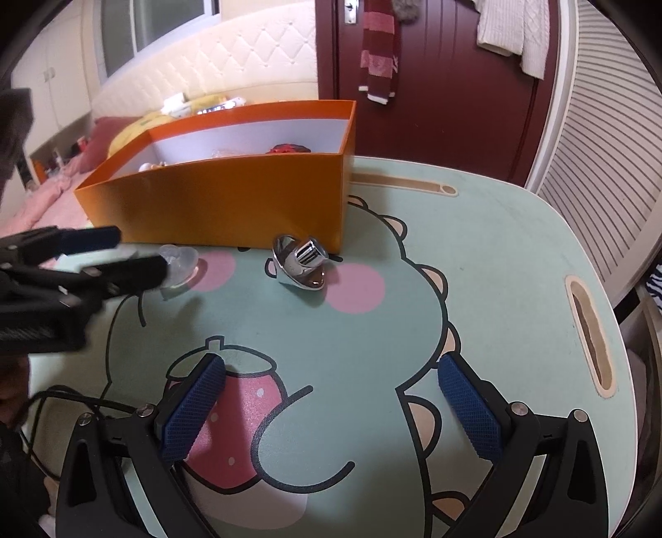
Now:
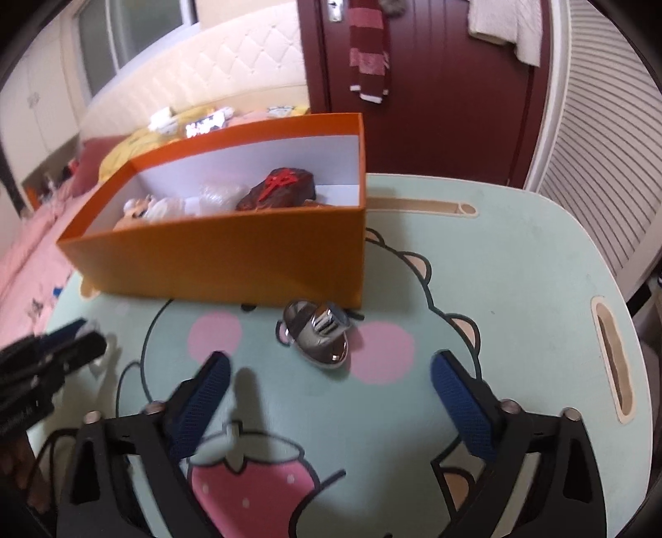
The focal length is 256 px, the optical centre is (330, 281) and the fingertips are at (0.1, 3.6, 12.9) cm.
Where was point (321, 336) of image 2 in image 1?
[302, 265]
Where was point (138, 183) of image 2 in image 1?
[153, 151]
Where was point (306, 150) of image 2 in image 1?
[306, 130]
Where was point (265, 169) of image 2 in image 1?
[269, 144]
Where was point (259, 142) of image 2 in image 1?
[263, 121]
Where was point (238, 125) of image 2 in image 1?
[248, 105]
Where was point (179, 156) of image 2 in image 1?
[191, 130]
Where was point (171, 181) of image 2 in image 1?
[182, 152]
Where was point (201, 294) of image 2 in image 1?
[203, 236]
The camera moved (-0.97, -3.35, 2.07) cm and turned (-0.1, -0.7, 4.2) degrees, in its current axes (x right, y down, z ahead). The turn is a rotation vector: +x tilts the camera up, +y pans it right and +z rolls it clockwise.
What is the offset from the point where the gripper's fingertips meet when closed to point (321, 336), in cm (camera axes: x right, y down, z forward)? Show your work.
Same point in image 1: (302, 265)
Lens distortion: small
With the camera's turn undone = (302, 265) rotated by (0.1, 0.7, -4.2) degrees = (304, 267)
Shift in y = 267 − 336 = -69 px
Pixels from centre = 267 − 281 = -14 px
Depth = (focal length × move down − pixels from centre × move ahead) / shift = (256 × (-3.35) − (-14) × 2.07) / (-69) = (-857.6 − (-28.98)) / (-69) = -828.62 / (-69) = 12.0 cm
Right of the camera = (x − centre x) × depth / focal length = (321 − 330) × 12.0 / 256 = -0.4 cm
Down from the camera = (y − centre y) × depth / focal length = (336 − 281) × 12.0 / 256 = 2.6 cm
From the fingertips = (right, down, depth) − fingertips = (-0.4, 2.6, 12.0) − (0.1, 3.6, 12.9) = (-0.5, -1.0, -0.9) cm
Would closing now pinch that exact spot? maybe
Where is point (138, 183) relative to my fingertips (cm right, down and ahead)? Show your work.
Same point in image 1: (153, 151)
Lens distortion: too large to triangulate
Depth by eye ≈ 20.3 cm
Right of the camera ≈ -20.7 cm
Down from the camera ≈ -10.7 cm
From the fingertips = (right, down, depth) − fingertips = (-20.7, -10.7, 20.3) − (0.1, 3.6, 12.9) = (-20.8, -14.3, 7.4) cm
Would closing now pinch that exact spot? no
